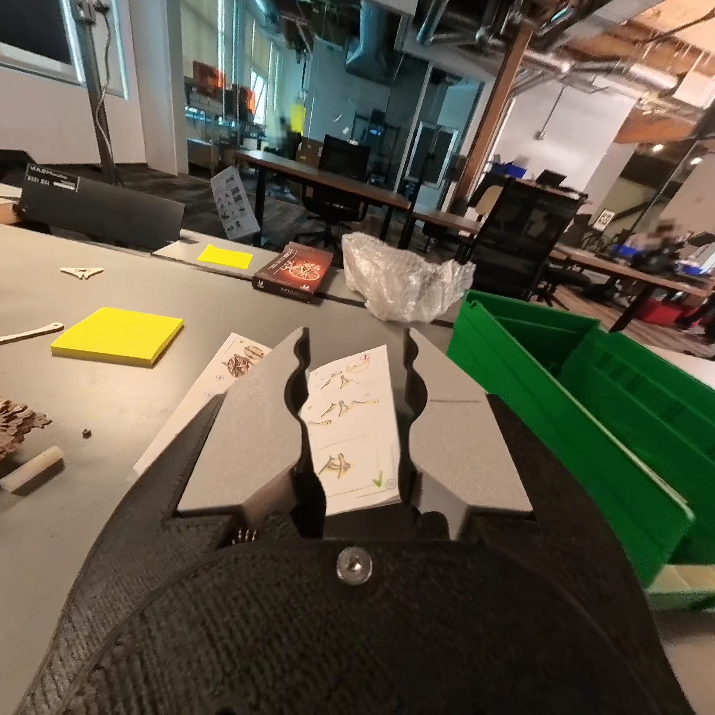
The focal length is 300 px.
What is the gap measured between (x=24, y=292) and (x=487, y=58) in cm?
624.2

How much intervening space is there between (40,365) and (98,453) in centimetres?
11.3

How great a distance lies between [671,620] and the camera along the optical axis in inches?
7.96

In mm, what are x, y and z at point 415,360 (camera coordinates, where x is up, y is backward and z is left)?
(-1, -108, -21)

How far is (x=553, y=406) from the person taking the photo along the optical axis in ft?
0.735

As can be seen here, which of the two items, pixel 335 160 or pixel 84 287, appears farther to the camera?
pixel 335 160

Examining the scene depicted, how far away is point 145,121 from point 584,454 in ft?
19.454

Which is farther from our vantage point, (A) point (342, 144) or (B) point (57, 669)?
(A) point (342, 144)

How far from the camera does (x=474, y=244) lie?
191.1 centimetres

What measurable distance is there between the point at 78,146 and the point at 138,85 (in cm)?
134.1

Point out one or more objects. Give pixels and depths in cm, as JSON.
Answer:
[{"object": "dark kit box", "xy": [294, 276], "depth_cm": 48.5}, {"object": "slim wooden strip", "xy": [31, 333], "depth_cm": 26.6}, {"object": "short pale dowel", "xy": [32, 468], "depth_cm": 17.5}]

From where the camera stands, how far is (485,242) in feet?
6.204

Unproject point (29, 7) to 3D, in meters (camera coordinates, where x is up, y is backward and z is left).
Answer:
(1.532, -1.314, 1.436)

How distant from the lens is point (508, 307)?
386mm

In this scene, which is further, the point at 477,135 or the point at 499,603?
the point at 477,135

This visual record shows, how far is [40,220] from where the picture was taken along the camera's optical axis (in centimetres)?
51.0

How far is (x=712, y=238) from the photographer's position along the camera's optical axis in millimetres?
3759

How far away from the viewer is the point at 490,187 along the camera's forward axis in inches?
87.65
